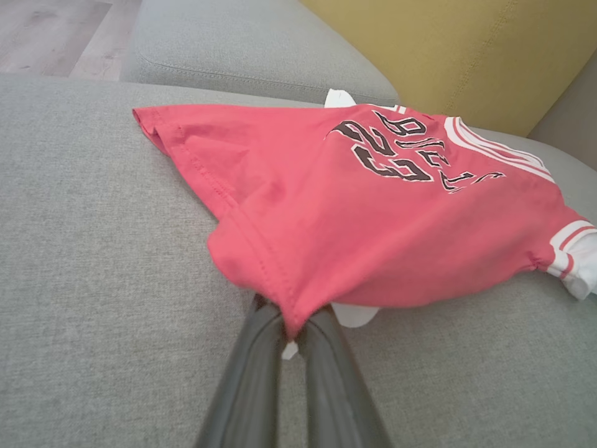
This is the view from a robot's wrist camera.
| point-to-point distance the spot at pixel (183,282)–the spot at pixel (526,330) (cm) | 23.0 |
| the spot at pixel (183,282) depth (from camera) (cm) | 16.4 |
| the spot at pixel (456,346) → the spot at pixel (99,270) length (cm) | 21.2 |
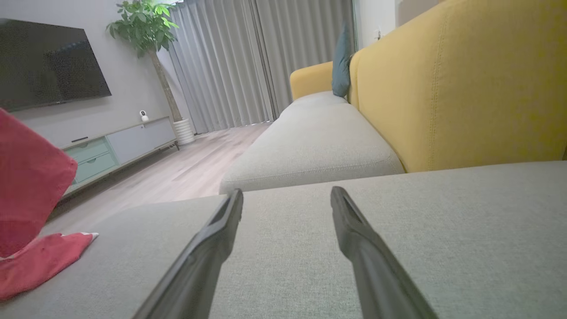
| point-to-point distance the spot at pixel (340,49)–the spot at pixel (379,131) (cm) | 117.4 |
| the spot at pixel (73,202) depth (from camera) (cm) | 196.6 |
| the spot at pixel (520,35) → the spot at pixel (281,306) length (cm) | 60.0 |
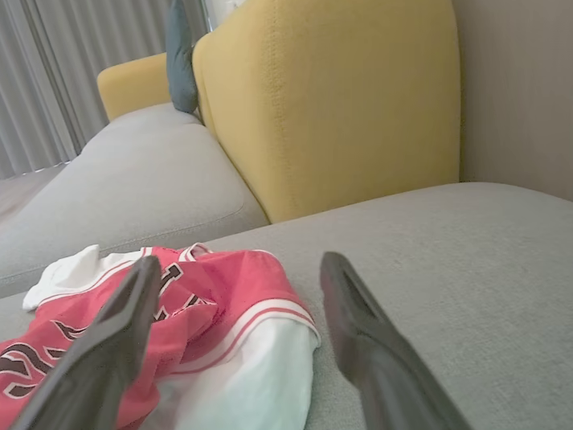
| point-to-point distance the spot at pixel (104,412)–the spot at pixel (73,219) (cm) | 72.7 |
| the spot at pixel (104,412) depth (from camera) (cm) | 6.7 |
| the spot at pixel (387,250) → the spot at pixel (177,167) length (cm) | 66.3 |
